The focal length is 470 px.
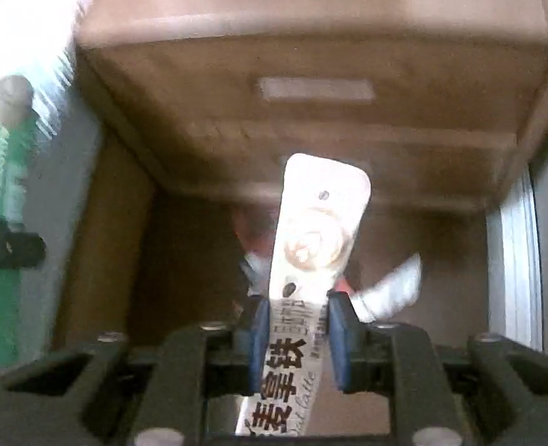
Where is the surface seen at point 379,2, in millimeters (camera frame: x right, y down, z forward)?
(92, -193, 374)

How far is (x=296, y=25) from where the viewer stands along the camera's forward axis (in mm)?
388

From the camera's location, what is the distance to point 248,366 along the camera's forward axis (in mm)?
93

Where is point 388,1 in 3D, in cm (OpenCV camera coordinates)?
(10.0, -19.4, 37.3)

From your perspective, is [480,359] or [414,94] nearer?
[480,359]

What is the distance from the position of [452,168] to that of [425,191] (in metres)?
0.09

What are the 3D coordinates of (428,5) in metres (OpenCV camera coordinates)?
(0.135, -0.190, 0.365)

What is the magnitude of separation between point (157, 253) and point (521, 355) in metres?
0.76

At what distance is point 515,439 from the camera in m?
0.05

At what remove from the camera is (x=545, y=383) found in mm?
72

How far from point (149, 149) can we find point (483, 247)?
0.57 m

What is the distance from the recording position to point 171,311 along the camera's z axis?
77.2cm

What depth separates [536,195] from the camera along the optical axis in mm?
633

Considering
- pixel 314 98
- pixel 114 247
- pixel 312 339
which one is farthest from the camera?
pixel 114 247

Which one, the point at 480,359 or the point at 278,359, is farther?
the point at 278,359

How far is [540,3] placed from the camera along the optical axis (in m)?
0.35

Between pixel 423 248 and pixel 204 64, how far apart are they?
505 mm

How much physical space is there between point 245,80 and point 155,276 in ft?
1.42

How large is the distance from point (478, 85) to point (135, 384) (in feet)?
1.44

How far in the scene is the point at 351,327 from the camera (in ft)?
0.35

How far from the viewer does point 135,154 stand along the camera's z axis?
0.63 meters

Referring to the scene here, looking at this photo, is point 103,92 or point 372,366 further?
point 103,92

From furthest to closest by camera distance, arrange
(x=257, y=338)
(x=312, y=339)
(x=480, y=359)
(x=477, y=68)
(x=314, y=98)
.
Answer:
(x=314, y=98)
(x=477, y=68)
(x=312, y=339)
(x=257, y=338)
(x=480, y=359)
